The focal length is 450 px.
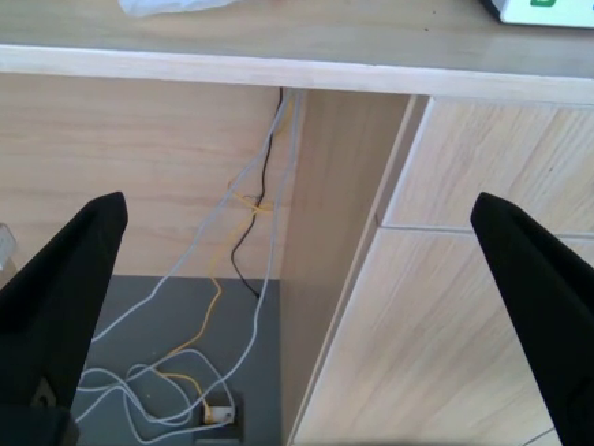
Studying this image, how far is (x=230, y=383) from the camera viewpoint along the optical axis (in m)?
1.073

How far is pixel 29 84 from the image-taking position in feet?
2.597

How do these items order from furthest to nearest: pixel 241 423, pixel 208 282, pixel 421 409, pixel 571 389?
1. pixel 208 282
2. pixel 241 423
3. pixel 421 409
4. pixel 571 389

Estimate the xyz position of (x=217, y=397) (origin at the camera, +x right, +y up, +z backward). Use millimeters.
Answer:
(-191, -414, -1048)

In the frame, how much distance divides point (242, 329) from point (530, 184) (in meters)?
0.891

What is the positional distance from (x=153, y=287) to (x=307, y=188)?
0.624 meters

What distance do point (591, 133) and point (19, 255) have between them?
4.156 ft

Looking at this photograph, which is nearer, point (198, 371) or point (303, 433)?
point (303, 433)

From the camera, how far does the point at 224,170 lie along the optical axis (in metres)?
0.955

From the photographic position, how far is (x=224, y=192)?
3.292 feet

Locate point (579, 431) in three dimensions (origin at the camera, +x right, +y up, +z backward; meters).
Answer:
(0.054, -0.040, -0.089)

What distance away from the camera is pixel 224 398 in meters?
1.048

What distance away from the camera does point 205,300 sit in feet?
3.871

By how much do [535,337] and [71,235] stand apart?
0.107 metres

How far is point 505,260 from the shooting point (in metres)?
0.116

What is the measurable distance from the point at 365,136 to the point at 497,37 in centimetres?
14.4

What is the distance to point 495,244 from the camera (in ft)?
0.398

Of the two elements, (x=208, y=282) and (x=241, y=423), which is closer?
(x=241, y=423)

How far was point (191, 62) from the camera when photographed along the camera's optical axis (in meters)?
0.277

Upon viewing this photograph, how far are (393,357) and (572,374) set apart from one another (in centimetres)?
49.5

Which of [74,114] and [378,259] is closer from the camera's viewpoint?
[378,259]

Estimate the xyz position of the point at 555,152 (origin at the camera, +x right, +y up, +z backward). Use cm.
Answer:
(19.6, 5.4, -35.6)

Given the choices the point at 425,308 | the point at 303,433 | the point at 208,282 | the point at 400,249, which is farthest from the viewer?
the point at 208,282
